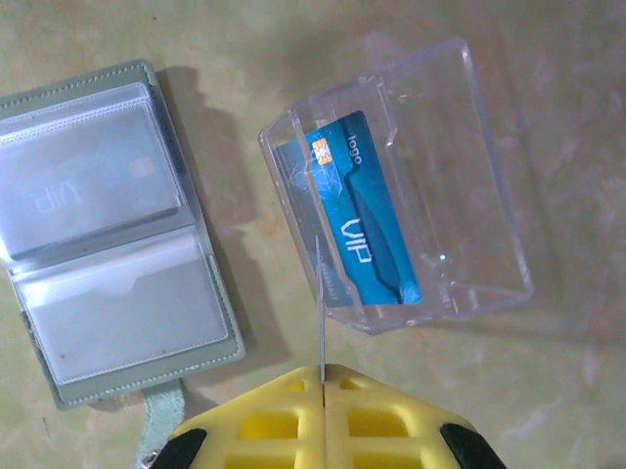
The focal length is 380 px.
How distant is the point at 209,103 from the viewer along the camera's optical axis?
193 millimetres

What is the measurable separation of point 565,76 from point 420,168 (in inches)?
3.65

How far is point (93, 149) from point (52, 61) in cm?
5.2

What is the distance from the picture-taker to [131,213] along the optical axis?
0.606 feet

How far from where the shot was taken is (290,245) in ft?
0.669

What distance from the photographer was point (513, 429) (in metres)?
0.226

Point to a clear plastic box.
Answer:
(401, 186)

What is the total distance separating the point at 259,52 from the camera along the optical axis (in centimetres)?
19.1

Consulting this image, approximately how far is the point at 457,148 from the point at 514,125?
3.4cm

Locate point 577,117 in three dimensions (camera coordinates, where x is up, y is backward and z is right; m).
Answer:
(0.064, -0.205, 0.142)

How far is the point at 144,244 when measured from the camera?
7.49 inches

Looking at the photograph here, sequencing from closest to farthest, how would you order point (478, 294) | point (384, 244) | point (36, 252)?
point (384, 244) < point (36, 252) < point (478, 294)

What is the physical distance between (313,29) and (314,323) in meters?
0.154

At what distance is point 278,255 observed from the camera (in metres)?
0.204

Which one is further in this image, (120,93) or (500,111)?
(500,111)

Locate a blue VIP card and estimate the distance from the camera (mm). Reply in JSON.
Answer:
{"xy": [362, 220], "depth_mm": 166}

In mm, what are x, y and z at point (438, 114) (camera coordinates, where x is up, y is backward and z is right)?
(64, -200, 65)

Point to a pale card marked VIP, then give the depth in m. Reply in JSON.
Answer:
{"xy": [88, 191], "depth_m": 0.182}

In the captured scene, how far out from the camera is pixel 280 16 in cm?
19.0

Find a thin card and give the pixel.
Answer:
(320,303)

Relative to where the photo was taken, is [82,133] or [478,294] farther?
[478,294]
